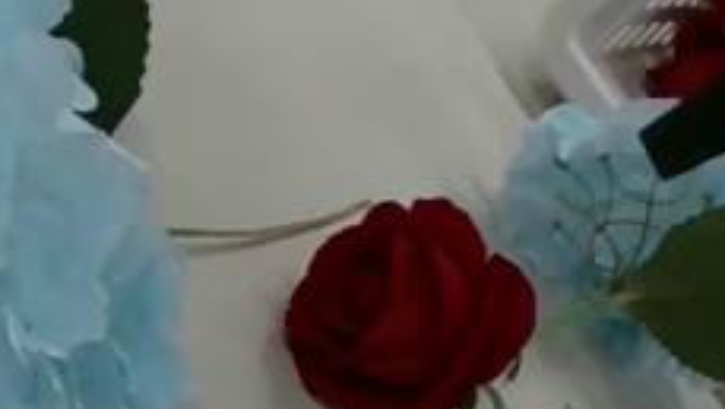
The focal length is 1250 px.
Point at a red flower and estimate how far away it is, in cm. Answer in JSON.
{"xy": [403, 305], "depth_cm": 44.3}
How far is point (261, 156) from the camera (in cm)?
53.6
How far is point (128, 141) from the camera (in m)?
0.49
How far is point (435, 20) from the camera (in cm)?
71.4
